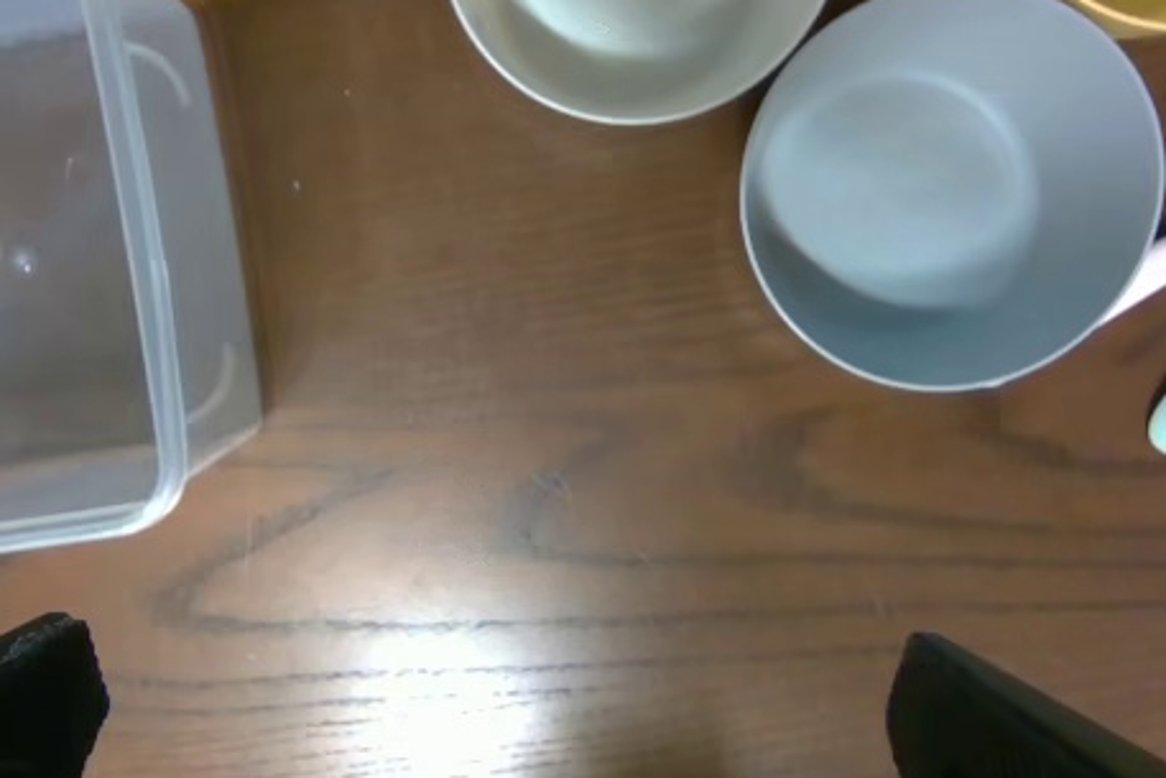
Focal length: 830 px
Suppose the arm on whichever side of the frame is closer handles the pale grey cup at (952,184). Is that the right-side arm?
yes

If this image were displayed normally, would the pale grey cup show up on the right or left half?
right

